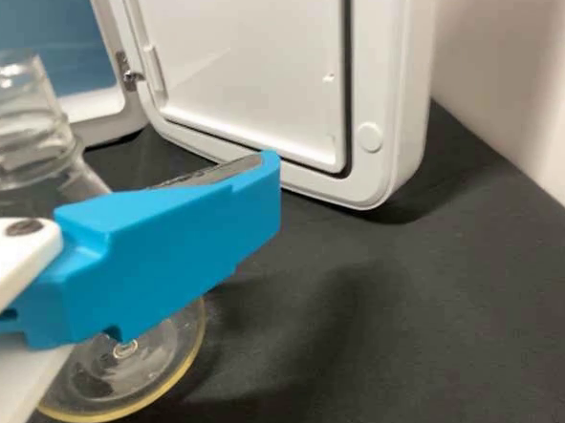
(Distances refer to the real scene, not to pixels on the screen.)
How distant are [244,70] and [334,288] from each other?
0.500 feet

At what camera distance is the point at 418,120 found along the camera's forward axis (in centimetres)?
22.2

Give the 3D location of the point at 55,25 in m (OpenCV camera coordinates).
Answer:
(-0.262, -0.216, 0.494)

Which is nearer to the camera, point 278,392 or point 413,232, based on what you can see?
point 278,392

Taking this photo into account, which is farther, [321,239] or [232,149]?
[232,149]

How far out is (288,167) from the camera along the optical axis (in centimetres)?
27.7

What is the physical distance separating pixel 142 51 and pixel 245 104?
0.116m

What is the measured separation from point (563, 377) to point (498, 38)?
0.221 metres

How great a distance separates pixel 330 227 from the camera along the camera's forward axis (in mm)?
256

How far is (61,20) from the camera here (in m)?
0.494

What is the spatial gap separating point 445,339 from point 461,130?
19.9cm

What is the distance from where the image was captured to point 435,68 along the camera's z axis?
14.62 inches

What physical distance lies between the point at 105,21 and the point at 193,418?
12.97 inches

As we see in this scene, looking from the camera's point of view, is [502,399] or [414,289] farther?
[414,289]

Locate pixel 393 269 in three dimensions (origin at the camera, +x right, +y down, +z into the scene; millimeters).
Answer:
(59, 31, 220)

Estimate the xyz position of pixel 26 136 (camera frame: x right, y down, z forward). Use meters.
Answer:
(-0.069, -0.020, 0.115)

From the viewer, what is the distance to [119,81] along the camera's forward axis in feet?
1.276

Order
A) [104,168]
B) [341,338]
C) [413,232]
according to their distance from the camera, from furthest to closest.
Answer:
[104,168]
[413,232]
[341,338]

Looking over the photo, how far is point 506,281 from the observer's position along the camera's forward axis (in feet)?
0.666

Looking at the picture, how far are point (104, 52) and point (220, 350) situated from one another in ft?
1.340

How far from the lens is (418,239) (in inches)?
9.30

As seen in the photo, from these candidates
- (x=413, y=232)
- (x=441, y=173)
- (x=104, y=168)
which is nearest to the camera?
(x=413, y=232)

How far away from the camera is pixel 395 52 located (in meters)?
0.191
